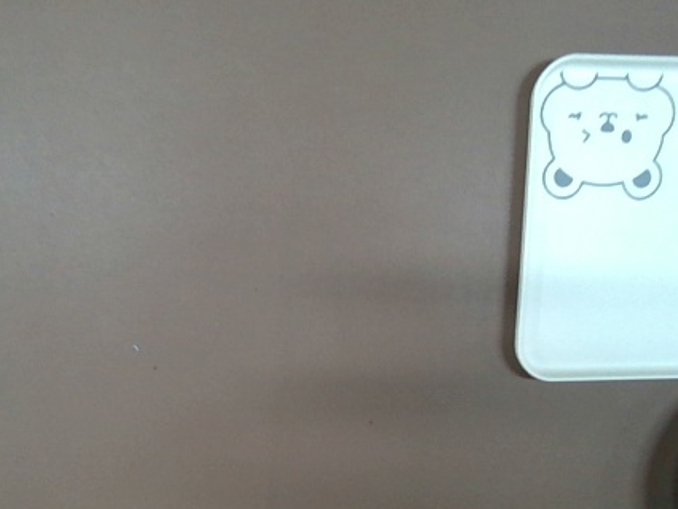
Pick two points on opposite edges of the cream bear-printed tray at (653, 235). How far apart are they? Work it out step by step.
Actual span: about 26.9 cm
Edge pixels: (649, 56), (649, 377)
Apparent span = 377 - 56 = 321 px
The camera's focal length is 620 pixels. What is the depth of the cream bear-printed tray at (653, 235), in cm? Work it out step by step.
Distance from the camera = focal length * actual span / apparent span = 620 * 26.9 / 321 = 52.0 cm
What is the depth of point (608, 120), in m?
0.505
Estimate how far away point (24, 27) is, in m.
0.464
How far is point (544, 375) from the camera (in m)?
0.535
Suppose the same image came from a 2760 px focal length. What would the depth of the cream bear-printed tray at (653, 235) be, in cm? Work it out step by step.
Distance from the camera = focal length * actual span / apparent span = 2760 * 26.9 / 321 = 231.3 cm
